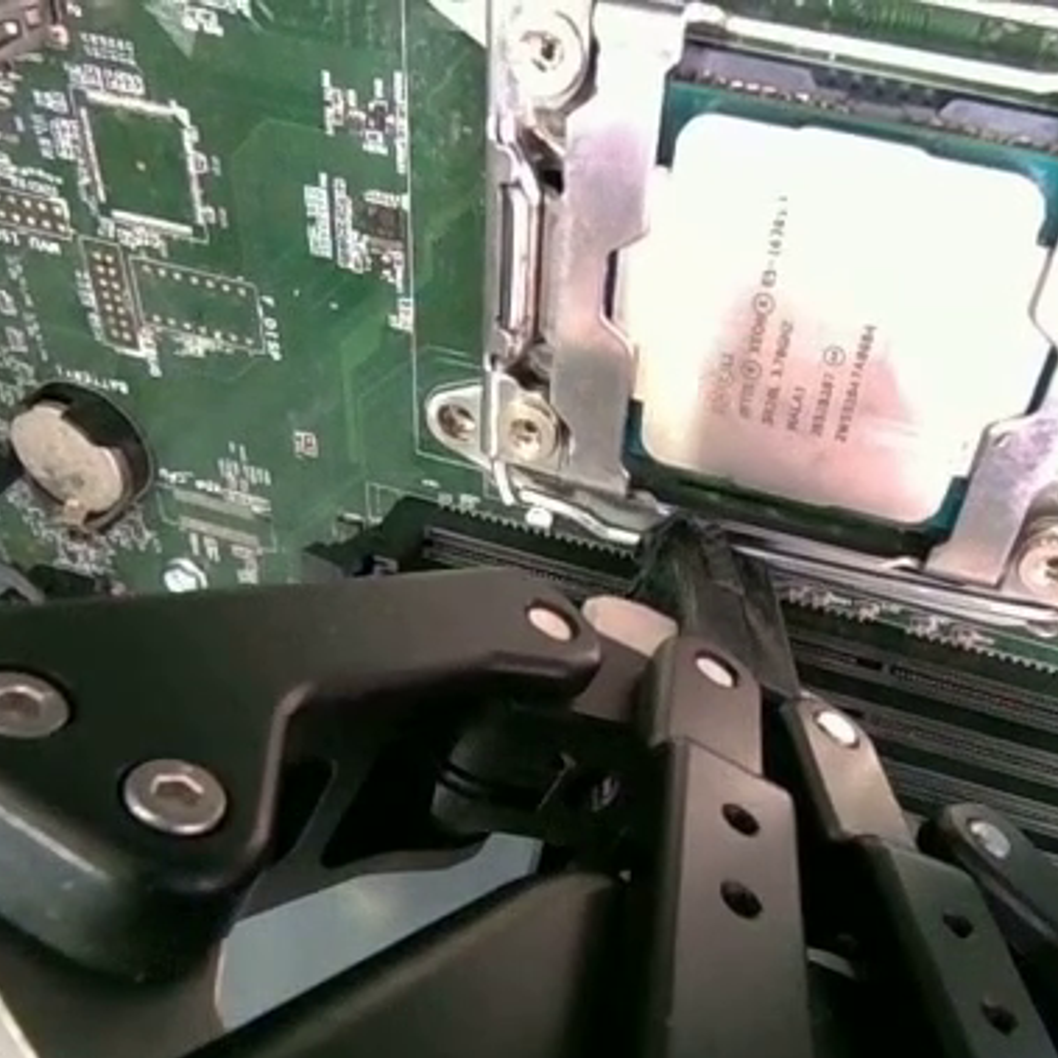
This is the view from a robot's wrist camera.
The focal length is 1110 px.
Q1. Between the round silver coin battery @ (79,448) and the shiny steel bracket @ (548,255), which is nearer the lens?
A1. The shiny steel bracket sits closer.

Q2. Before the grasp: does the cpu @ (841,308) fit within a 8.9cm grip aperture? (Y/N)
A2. Y

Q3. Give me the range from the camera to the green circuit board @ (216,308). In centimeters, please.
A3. Around 15.8cm.

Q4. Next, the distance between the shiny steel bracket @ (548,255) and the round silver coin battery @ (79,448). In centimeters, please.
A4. It's about 9.1cm.

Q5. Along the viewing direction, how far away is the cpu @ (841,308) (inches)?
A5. It's roughly 4.8in from the lens.

